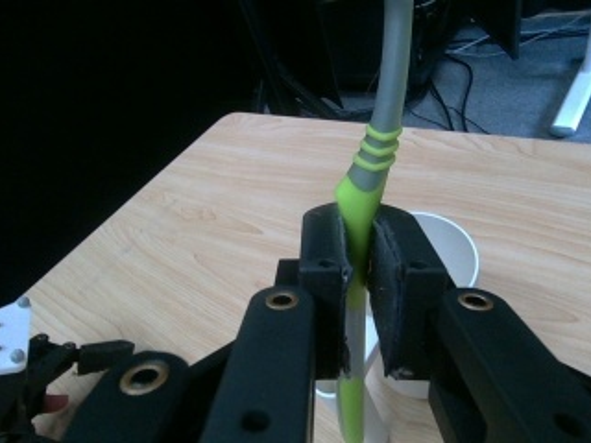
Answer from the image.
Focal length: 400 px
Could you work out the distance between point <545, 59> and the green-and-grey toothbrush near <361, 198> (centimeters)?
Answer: I get 176.9 cm.
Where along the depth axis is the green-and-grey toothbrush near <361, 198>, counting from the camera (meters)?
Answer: 0.094 m from the camera.
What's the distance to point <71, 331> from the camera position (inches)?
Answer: The depth is 15.9 in.
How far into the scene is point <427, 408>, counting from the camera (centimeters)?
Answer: Somewhere near 24.5 cm.
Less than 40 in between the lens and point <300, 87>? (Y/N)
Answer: N
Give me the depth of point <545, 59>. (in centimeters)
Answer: I'd say 146.6 cm.
